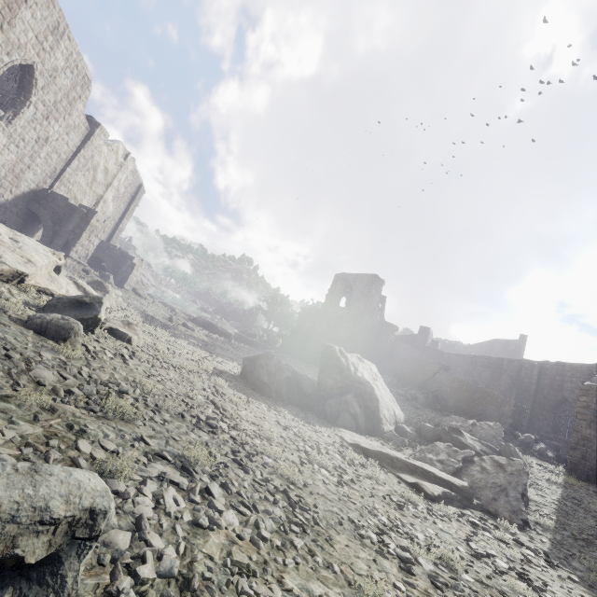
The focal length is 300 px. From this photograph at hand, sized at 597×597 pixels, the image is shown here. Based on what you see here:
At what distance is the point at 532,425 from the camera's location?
24000 mm

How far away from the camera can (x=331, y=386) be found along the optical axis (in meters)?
13.8

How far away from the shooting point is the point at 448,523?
19.9 feet

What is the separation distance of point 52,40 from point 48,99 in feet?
8.56

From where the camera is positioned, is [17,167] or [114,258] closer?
[17,167]

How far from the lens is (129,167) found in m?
24.7

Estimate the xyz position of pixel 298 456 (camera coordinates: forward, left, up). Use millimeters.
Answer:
(6250, 10, -3311)

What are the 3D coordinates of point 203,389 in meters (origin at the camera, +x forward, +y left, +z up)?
(7.99, 2.54, -2.44)

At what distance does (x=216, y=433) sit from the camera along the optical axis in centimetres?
507

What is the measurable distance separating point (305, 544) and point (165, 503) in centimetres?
150

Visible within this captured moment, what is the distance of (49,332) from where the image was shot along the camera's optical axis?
200 inches

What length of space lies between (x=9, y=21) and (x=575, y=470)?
29.2 metres

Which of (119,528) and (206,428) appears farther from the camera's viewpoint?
(206,428)

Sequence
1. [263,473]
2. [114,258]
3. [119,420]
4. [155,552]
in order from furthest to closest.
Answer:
[114,258] > [263,473] > [119,420] > [155,552]

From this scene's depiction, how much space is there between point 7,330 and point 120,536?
4.11 metres

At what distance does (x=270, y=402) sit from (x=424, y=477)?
226 inches

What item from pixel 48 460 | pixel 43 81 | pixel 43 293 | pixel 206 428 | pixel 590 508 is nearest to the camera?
pixel 48 460

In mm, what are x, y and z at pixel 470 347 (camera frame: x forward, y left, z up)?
(63281, -36486, -10382)

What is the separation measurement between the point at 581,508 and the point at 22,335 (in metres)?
14.7

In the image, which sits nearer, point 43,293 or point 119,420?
point 119,420

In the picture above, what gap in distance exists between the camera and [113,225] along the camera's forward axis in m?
27.2

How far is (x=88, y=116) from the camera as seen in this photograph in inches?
749

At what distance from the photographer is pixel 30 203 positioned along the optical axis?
55.9 ft
